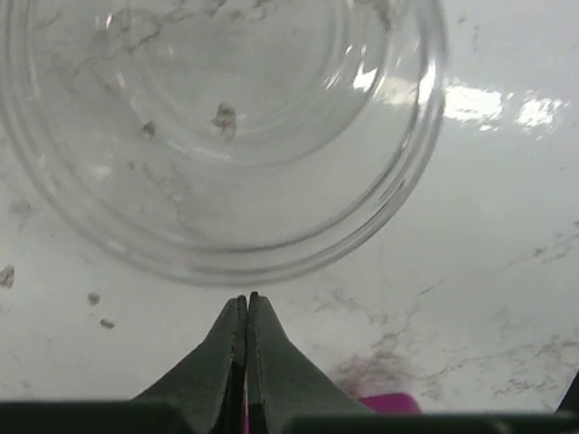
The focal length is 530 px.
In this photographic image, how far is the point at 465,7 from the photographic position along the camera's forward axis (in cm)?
14.5

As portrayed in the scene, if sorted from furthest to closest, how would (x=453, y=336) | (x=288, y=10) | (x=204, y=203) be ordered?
(x=453, y=336) > (x=204, y=203) > (x=288, y=10)

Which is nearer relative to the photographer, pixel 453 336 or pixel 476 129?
pixel 476 129

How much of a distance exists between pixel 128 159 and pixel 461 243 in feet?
0.37

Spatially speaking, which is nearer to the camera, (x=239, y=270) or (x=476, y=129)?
(x=476, y=129)

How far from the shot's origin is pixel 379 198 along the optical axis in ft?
0.56

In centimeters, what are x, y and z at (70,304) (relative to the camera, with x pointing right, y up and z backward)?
(-8.3, -3.3, -19.4)

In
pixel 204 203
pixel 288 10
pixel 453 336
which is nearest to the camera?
pixel 288 10

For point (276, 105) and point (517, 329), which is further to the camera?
point (517, 329)

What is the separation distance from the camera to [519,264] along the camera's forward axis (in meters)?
0.18

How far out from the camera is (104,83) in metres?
0.16

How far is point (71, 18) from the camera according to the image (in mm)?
148

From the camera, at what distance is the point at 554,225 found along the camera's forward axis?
17.4cm

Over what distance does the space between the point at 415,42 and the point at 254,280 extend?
0.09m

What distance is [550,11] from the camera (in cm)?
14.6

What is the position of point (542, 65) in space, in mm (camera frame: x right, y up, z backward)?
(70, 42, -152)

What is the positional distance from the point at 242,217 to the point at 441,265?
0.07 m

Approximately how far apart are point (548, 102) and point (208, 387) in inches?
5.10

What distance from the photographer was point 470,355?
0.20m

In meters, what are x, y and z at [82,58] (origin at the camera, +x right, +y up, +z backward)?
(-0.061, 0.047, -0.153)

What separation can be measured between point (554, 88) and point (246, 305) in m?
0.11

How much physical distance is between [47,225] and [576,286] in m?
0.18

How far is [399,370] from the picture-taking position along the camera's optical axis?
203 millimetres
